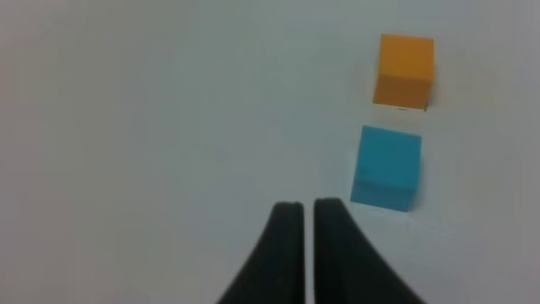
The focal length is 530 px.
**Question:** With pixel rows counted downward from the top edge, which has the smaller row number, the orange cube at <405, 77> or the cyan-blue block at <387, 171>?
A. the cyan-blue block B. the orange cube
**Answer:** B.

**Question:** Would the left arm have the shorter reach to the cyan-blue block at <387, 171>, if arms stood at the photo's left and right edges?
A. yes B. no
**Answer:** B.

